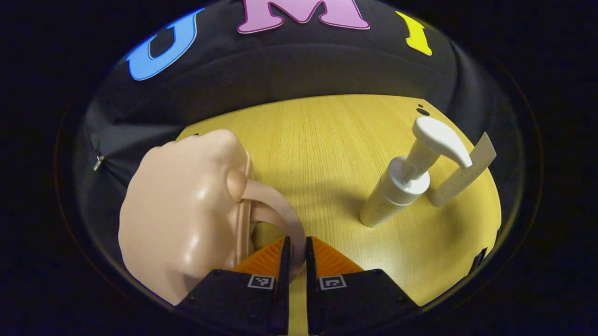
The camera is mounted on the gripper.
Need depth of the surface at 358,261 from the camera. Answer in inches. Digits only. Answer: 6.3
